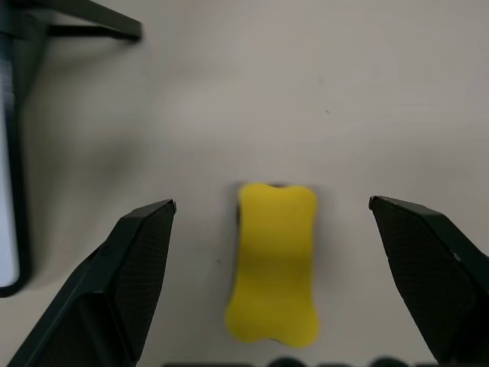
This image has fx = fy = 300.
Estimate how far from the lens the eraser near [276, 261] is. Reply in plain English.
Looking through the camera, the eraser near [276, 261] is about 13.8 centimeters away.

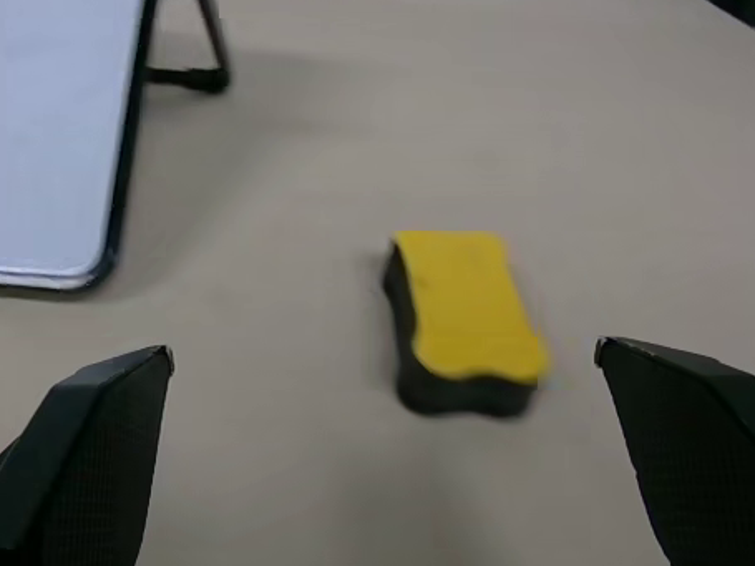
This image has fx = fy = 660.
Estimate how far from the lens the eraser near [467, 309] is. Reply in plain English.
Looking through the camera, the eraser near [467, 309] is about 18.8 centimeters away.

